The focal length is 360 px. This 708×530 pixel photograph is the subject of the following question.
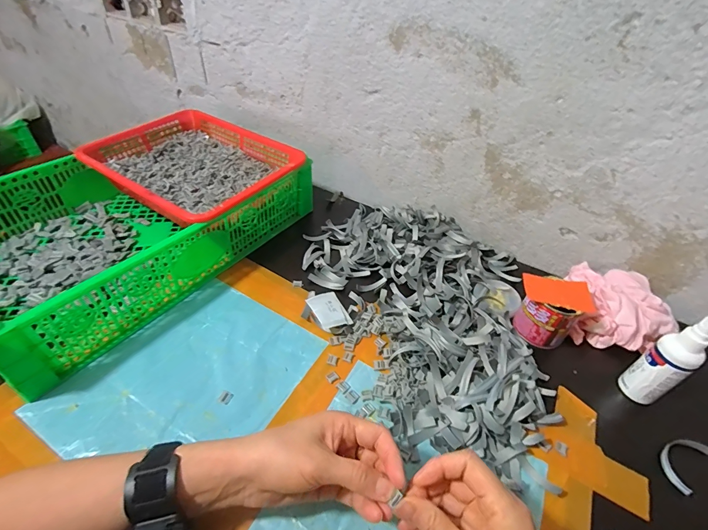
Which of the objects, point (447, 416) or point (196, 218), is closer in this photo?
point (447, 416)

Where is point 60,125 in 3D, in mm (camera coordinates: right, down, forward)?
(-910, -433, 1120)

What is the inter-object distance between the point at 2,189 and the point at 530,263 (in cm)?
78.3

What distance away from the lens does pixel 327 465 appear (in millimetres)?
264

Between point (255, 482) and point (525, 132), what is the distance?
0.516m

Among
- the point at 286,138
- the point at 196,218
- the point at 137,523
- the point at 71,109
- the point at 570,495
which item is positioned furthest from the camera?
the point at 71,109

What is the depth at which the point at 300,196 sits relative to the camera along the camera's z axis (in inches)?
24.64

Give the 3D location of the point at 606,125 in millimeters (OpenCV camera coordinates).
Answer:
(313, -173, 448)

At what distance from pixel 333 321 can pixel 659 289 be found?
1.579ft

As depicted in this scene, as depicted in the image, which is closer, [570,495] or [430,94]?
[570,495]

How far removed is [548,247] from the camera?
1.878ft

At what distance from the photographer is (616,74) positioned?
0.416 metres

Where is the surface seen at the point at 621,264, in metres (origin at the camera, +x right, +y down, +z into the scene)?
(0.393, 0.000, 0.530)

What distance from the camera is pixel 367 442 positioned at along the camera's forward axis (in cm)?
30.0

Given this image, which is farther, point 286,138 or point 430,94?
point 286,138

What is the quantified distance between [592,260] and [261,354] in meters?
0.500

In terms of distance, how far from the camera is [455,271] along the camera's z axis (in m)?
0.538

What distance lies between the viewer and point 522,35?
0.437m

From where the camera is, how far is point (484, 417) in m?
0.382

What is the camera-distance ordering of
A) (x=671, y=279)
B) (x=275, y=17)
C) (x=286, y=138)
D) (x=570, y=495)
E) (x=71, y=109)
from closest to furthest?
(x=570, y=495) < (x=671, y=279) < (x=275, y=17) < (x=286, y=138) < (x=71, y=109)

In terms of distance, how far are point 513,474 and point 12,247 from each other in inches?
27.10

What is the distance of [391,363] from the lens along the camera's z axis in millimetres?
432

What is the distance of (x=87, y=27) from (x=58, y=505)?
3.333 feet
